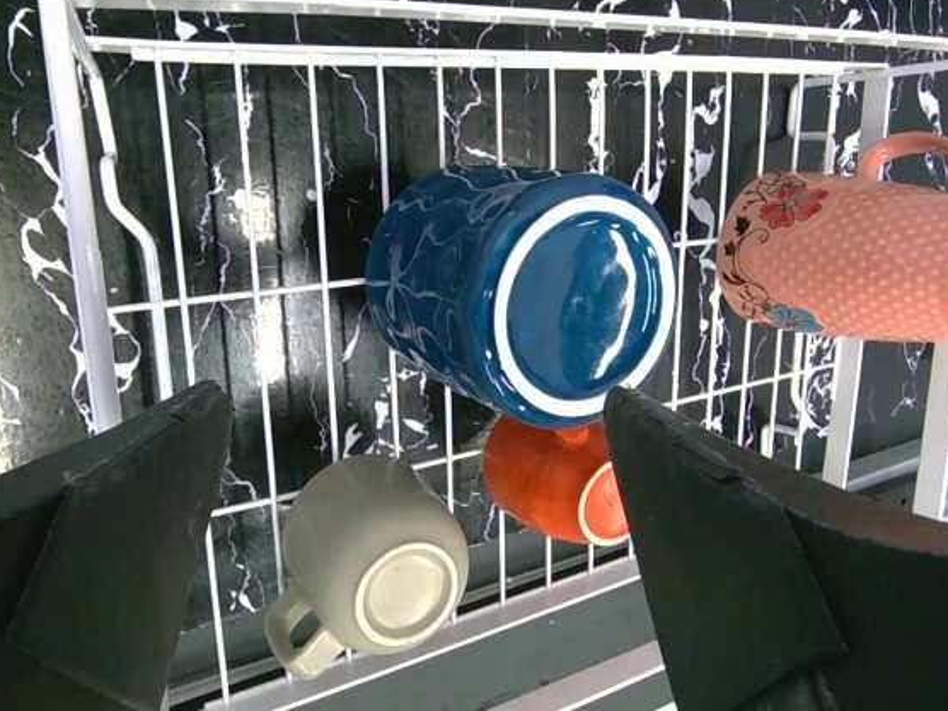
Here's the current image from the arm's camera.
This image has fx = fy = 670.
After mirroring the image left-to-right, would the salmon-pink cup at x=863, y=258 sit to the left or right of the blue mug?
Left

If the aim is to nudge the salmon-pink cup so it ends up further from the blue mug, should the gripper contact the salmon-pink cup on its right or left side from the camera's perspective?
Left

